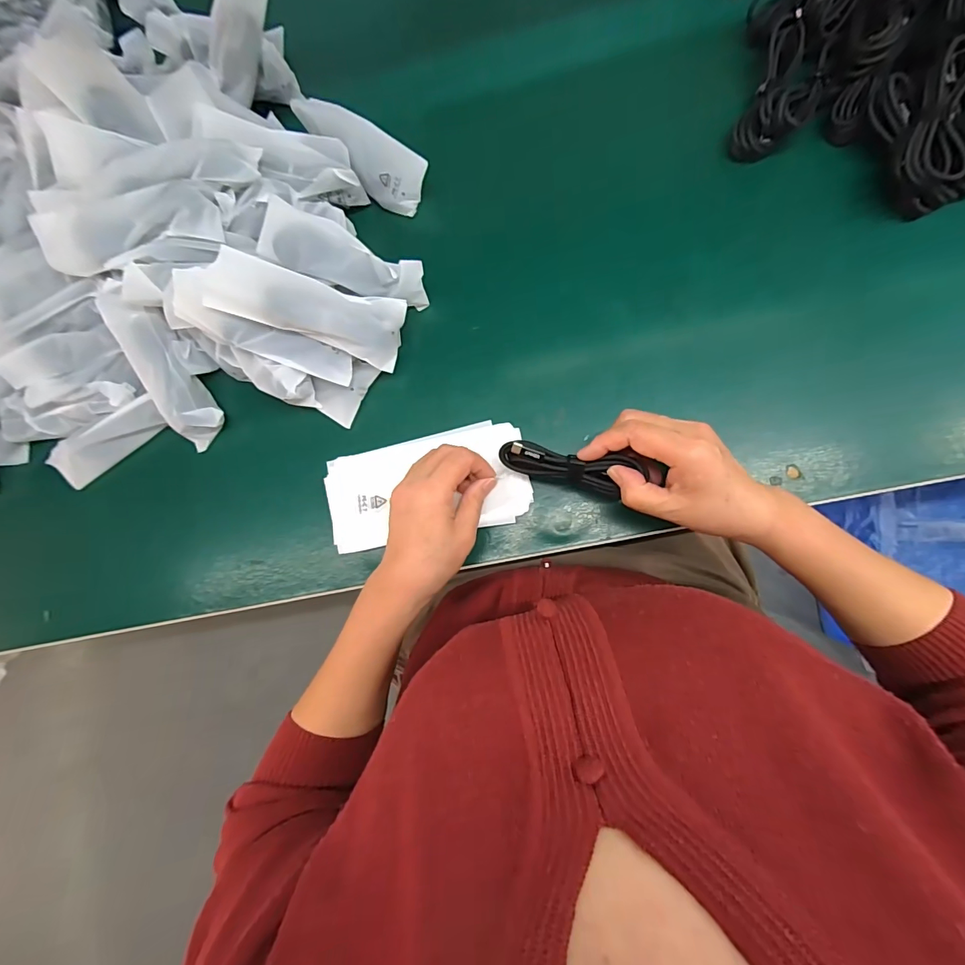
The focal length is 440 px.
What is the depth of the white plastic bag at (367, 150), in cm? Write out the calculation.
Edges: (289, 103), (421, 196)
Real span ≈ 15.5 cm
Apparent span = √((421 − 289)² + (196 − 103)²) = 161 px
Distance = focal length × real span / apparent span = 440 × 15.5 / 161 = 42.4 cm
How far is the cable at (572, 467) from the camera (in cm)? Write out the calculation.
Edges: (499, 458), (668, 470)
Real span ≈ 13.2 cm
Apparent span = √((668 − 499)² + (470 − 458)²) = 169 px
Distance = focal length × real span / apparent span = 440 × 13.2 / 169 = 34.4 cm
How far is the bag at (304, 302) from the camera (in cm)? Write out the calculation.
Edges: (202, 279), (400, 339)
Real span ≈ 17.5 cm
Apparent span = √((400 − 202)² + (339 − 279)²) = 207 px
Distance = focal length × real span / apparent span = 440 × 17.5 / 207 = 37.2 cm
